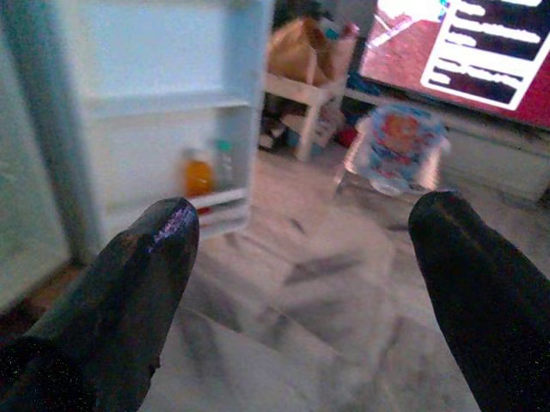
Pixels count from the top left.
Query: Which object, the spot at x=383, y=172 or the spot at x=67, y=129, has more distance to the camera? Format: JSON
Result: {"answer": "spot at x=383, y=172"}
Query: What is the distance between the camera and the spot at x=440, y=199 (centimeters)? Format: JSON
Result: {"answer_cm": 9.2}
Query: Is the spot at x=82, y=99 nearer to the camera than the spot at x=485, y=243, or the other way round? Format: JSON
Result: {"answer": "spot at x=485, y=243"}
